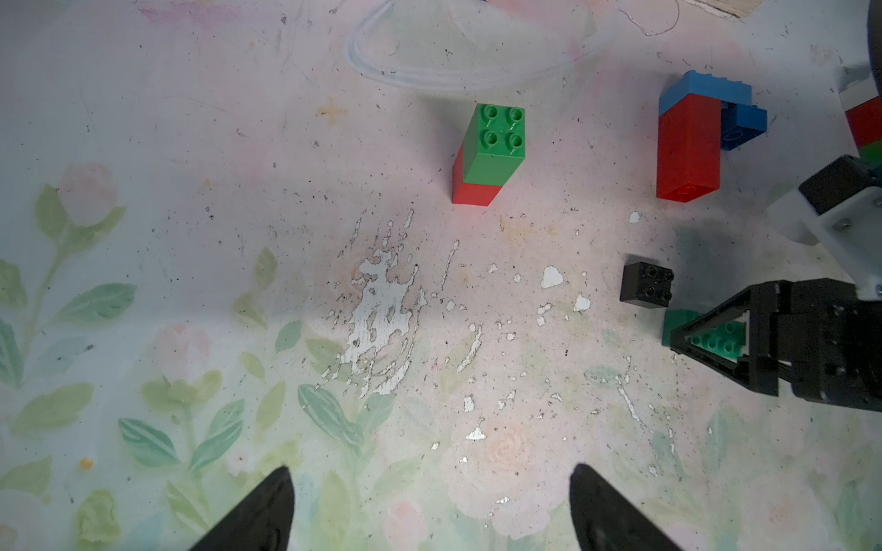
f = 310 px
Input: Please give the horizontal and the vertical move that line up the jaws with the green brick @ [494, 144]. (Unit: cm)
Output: Shift 3.9 cm to the right and 7.9 cm up.
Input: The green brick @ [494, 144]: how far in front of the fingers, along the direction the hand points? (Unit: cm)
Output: Still 14.7 cm.
